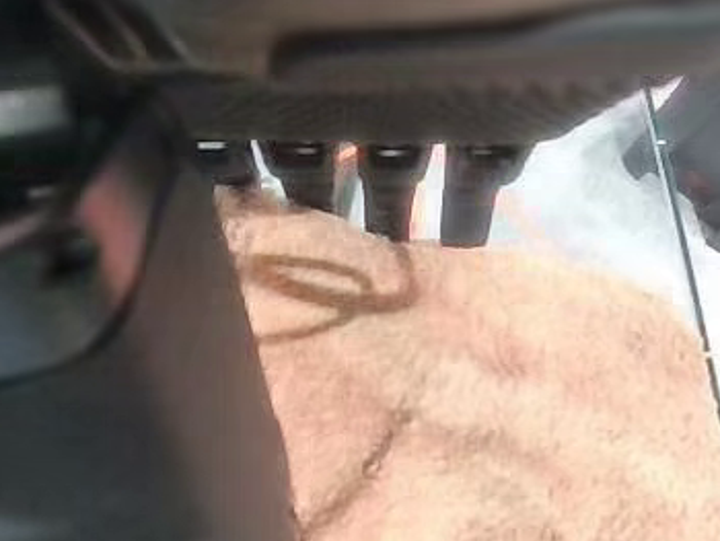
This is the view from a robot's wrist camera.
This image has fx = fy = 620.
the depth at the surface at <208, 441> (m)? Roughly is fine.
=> 0.06 m
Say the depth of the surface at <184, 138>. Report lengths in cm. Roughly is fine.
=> 6 cm
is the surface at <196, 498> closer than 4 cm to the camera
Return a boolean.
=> false
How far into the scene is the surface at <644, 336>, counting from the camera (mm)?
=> 231 mm
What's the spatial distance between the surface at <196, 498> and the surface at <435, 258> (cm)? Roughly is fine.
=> 17 cm
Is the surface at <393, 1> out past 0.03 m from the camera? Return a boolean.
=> true
